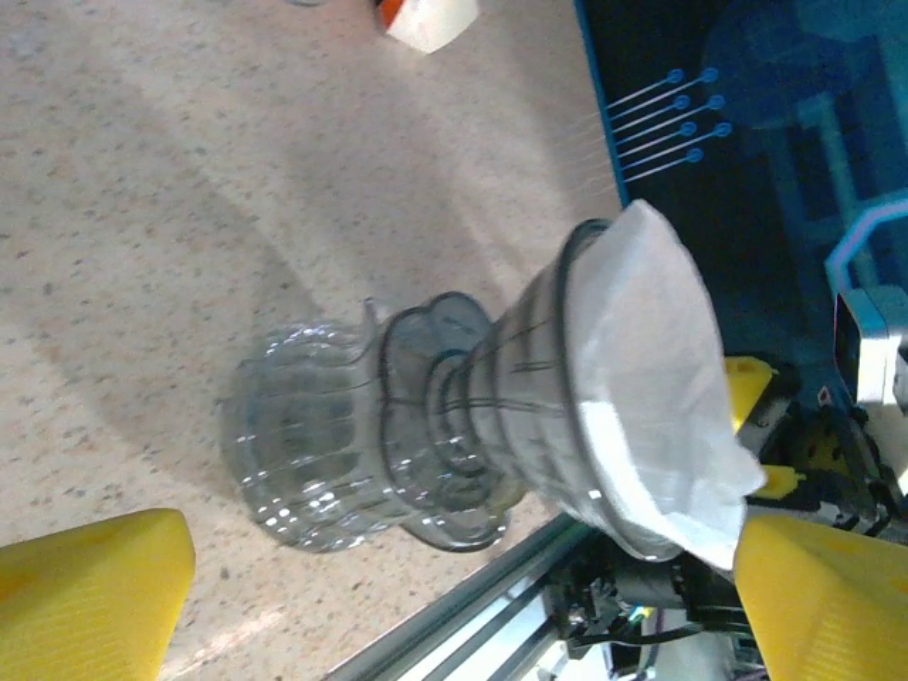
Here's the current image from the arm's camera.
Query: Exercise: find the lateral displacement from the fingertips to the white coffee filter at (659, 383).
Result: 2.8 inches right
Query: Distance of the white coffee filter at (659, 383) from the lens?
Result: 7.9 inches
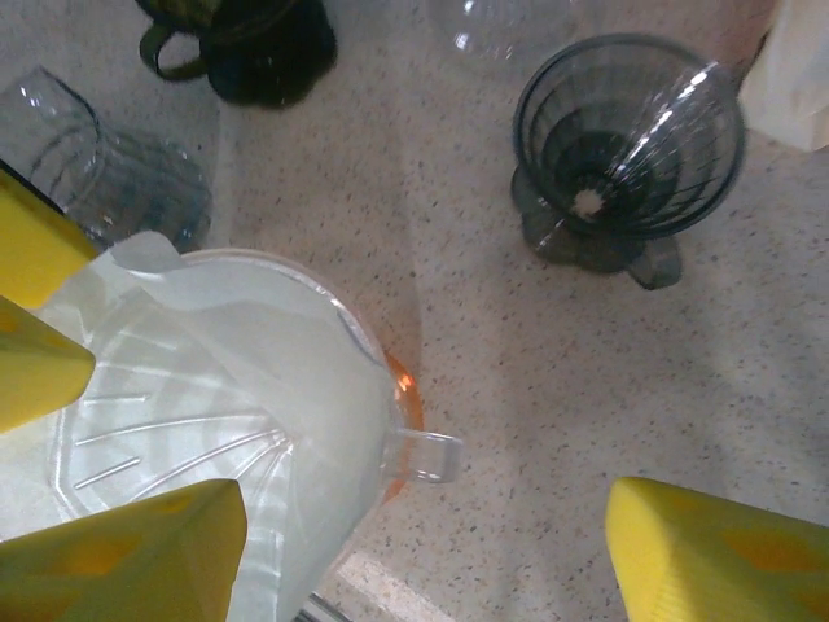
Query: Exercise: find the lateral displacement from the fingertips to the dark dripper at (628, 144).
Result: 4.5 inches right
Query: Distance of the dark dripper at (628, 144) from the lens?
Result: 11.0 inches
